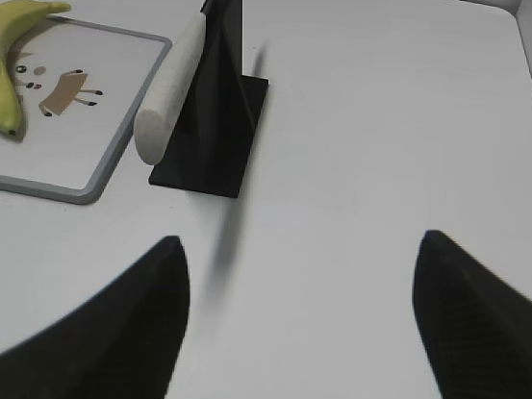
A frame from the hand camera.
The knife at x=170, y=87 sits 19.2 cm from the gripper's fingertips.
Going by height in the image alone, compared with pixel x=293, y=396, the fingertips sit higher.
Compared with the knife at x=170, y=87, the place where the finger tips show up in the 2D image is lower.
